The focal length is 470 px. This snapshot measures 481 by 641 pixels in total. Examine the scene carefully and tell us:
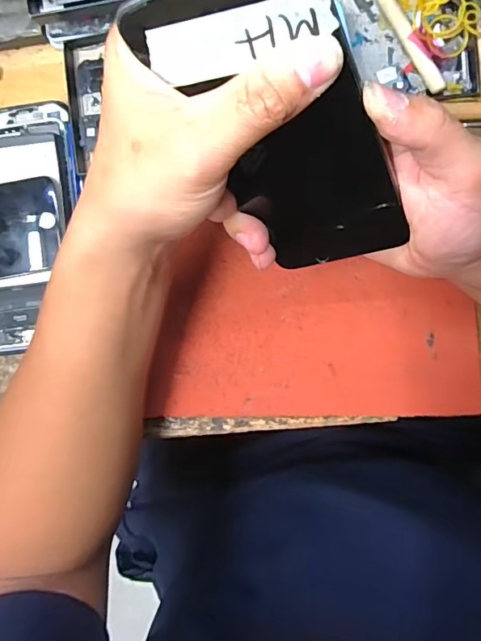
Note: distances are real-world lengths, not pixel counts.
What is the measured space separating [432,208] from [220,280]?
0.528 feet

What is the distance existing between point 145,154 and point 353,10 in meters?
0.222

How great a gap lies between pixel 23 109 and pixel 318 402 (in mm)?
294

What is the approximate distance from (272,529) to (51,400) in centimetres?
21.4

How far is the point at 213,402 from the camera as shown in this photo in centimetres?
33.9

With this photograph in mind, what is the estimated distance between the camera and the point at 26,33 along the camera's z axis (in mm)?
296

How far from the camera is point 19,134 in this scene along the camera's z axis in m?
0.322

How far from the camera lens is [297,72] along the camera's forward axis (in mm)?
150

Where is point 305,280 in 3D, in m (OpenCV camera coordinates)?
(0.045, -0.033, 0.321)

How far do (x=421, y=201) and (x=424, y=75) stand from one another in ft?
0.462

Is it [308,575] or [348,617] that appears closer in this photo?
[348,617]

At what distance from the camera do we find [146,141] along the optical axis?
6.73 inches

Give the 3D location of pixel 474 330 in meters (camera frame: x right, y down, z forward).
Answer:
(0.152, 0.000, 0.311)

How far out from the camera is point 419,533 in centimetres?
33.7

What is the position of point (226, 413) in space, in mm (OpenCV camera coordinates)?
(-8, 54, 339)

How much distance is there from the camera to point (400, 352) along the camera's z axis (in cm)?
32.2

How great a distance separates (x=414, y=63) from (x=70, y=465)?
32.2 centimetres

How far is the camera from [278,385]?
33.2 centimetres

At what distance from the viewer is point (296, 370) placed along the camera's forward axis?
1.078 feet
